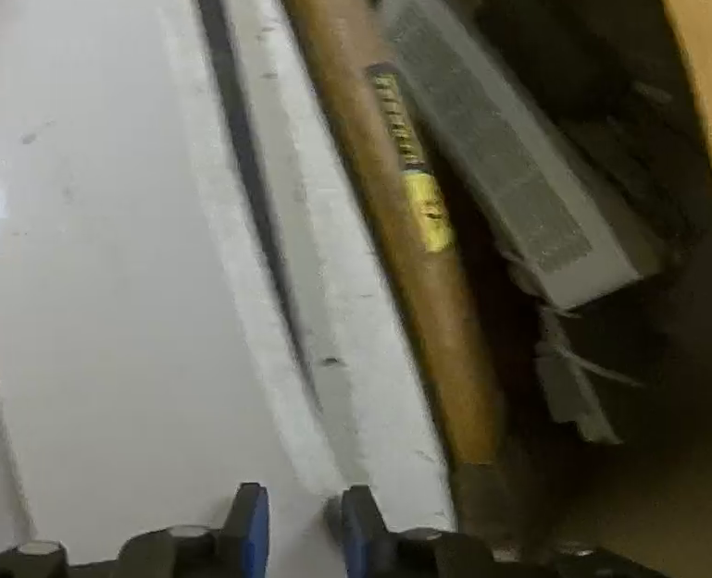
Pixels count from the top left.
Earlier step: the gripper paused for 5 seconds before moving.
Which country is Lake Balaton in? Hungary
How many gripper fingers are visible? Two gripper fingers are visible.
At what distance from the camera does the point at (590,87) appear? Roughly 22.9 centimetres.
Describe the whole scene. A smooth white surface with a dark gap near its edge fills the left side. Next to it lies a long brown cylindrical object with a black and yellow label, and beyond that is a pale grey object with a textured panel in a dark, cluttered area. Dark gripper fingers with blue inner faces show along the bottom.
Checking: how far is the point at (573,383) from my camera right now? Roughly 25.5 centimetres.
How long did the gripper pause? 5 seconds
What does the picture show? A close view from above a white surface, with a brown cylindrical object bearing a yellow and black label and a grey slatted or mesh-like object beside it.
